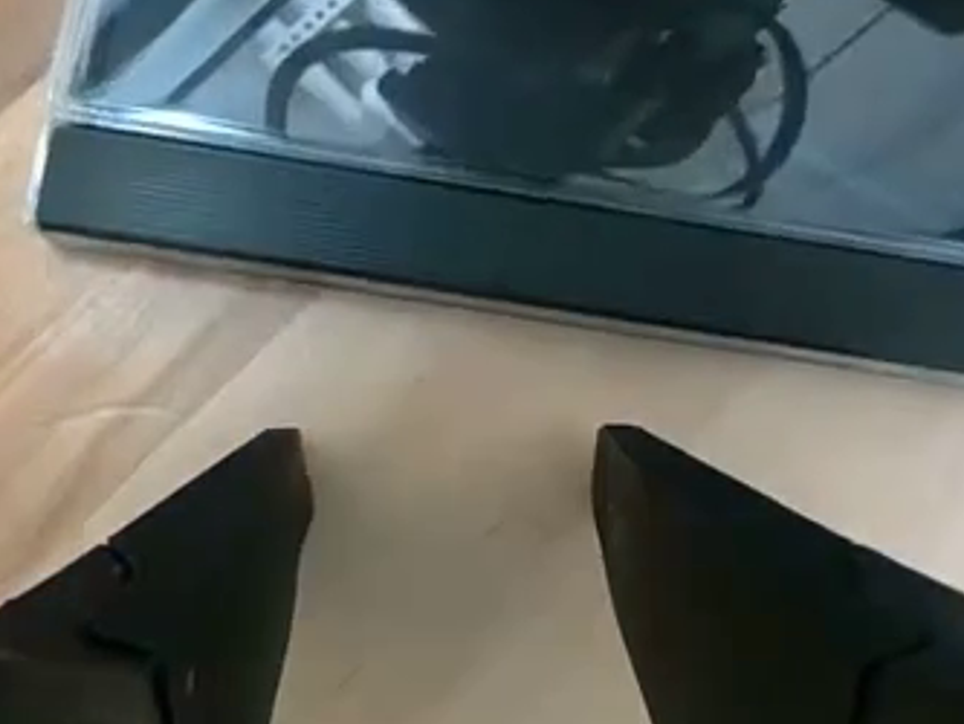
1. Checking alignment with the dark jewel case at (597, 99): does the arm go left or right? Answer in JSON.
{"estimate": "right"}
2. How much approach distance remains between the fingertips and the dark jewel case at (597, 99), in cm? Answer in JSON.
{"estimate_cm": 2.2}
